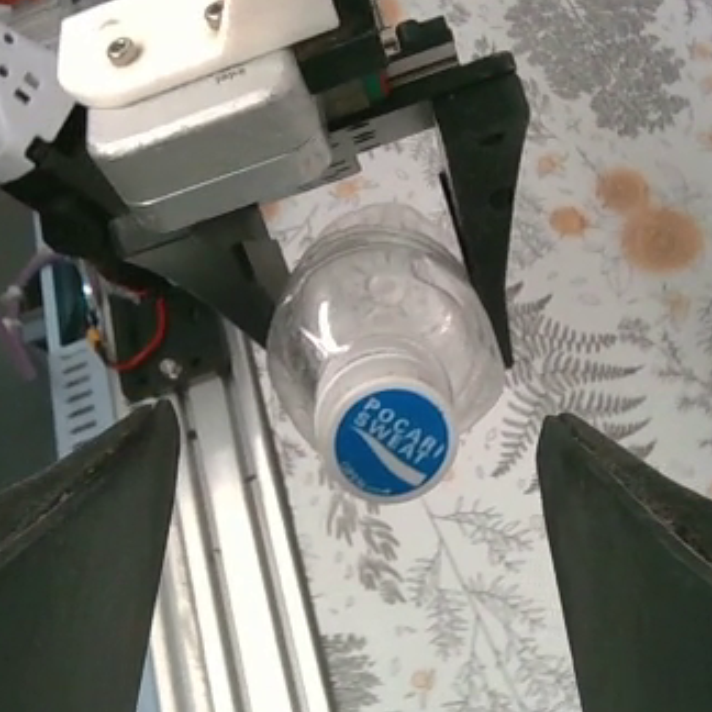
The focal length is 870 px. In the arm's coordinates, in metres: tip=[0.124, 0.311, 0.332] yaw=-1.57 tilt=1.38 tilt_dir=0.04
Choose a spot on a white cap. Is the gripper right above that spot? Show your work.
White cap: pixel (385, 420)
Spot straight below the gripper: (398, 493)
Gap right in the picture ≈ 0.000 m
Gap up in the picture ≈ 0.013 m
Picture right, in the arm's axes = (cos(yaw), sin(yaw)) = (cos(-1.57), sin(-1.57)) = (0.001, -1.000)
Picture up, in the arm's axes = (-sin(yaw), cos(yaw)) = (1.000, 0.001)
Move = gap right × picture right + gap up × picture up = 0.000 × (0.001, -1.000) + 0.013 × (1.000, 0.001) = (0.013, 0.000) m
New position = tip + move = (0.124, 0.311) + (0.013, 0.000) = (0.137, 0.311) m
Length of the move = √(0.013² + 0.000²) = 0.013 m
Lined up (within 0.02 m)? 0.013 < 0.02, so yes
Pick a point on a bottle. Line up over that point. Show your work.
Bottle: pixel (385, 354)
Spot straight below the gripper: (398, 493)
Gap right in the picture ≈ -0.001 m
Gap up in the picture ≈ 0.029 m
Picture right, in the arm's axes = (cos(yaw), sin(yaw)) = (cos(-1.57), sin(-1.57)) = (0.001, -1.000)
Picture up, in the arm's axes = (-sin(yaw), cos(yaw)) = (1.000, 0.001)
Move = gap right × picture right + gap up × picture up = -0.001 × (0.001, -1.000) + 0.029 × (1.000, 0.001) = (0.029, 0.001) m
New position = tip + move = (0.124, 0.311) + (0.029, 0.001) = (0.153, 0.312) m
Length of the move = √(0.029² + 0.001²) = 0.029 m
Lined up already (within 0.02 m)? 0.029 ≥ 0.02, so no
